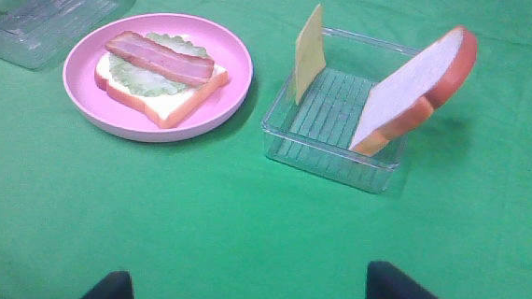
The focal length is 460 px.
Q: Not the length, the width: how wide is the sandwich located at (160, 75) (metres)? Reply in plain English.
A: The real width of the sandwich located at (160, 75) is roughly 0.130m.
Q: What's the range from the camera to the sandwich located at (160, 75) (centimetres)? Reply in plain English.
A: In this image, the depth of the sandwich located at (160, 75) is roughly 50.7cm.
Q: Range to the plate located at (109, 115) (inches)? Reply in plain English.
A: The range from the camera to the plate located at (109, 115) is 19.6in.
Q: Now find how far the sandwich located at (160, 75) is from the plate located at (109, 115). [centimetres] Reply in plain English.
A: The real-world distance between the plate located at (109, 115) and the sandwich located at (160, 75) is approximately 6.9cm.
